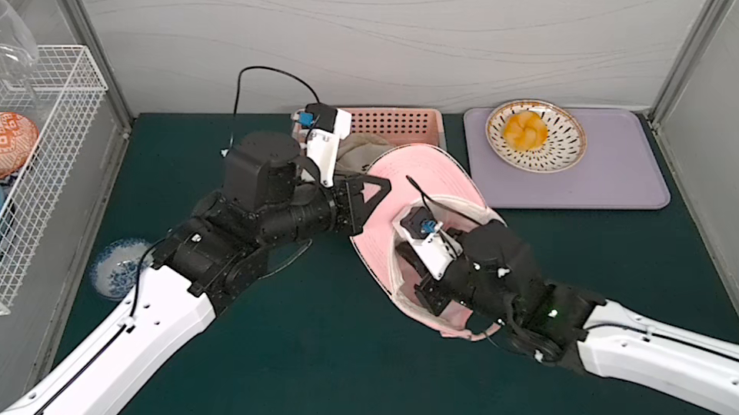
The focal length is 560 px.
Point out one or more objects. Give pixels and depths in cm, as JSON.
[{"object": "orange patterned bowl", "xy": [7, 139], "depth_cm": 73.2}, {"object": "clear drinking glass", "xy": [15, 53], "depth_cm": 69.8}, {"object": "lilac plastic tray", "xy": [620, 166], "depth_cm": 113.5}, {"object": "white speckled plate", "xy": [564, 148], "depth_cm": 116.4}, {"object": "yellow bread roll", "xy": [525, 130], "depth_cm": 116.7}]
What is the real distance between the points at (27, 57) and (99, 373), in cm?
45.0
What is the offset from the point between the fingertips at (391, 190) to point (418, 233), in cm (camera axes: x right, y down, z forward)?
3.1, 4.9, -4.1
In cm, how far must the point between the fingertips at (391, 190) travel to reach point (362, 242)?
7.6
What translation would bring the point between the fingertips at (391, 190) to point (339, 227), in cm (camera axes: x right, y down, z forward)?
-6.0, 3.8, -7.2
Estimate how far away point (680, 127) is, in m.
1.215
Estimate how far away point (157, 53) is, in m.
1.135
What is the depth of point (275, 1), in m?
1.062
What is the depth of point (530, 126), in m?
1.170
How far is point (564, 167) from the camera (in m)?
1.110
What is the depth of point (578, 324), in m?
0.575
